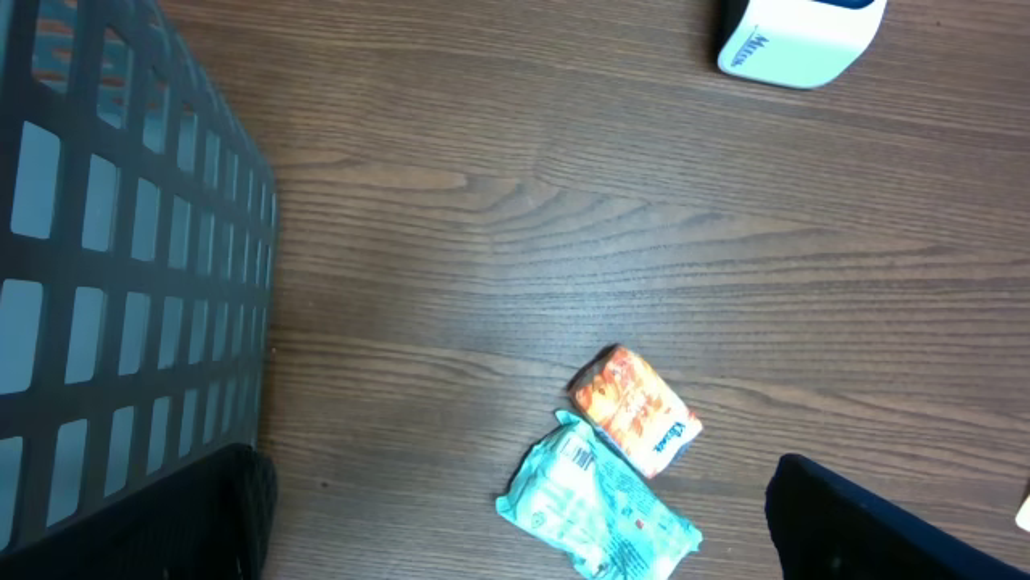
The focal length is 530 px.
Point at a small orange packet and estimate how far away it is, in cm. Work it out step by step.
Position in the image: (623, 397)
Edges: (593, 364), (677, 455)
Span in the image = √((677 - 593)² + (455 - 364)²) = 124 px
True span ≈ 8.1 cm
Depth = focal length × true span / span in the image = 530 × 8.1 / 124 = 34.6 cm
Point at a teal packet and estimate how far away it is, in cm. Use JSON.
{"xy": [581, 501], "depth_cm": 33.6}
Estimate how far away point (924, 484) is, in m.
0.38
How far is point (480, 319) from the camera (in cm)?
36.2
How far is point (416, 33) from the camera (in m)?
0.37
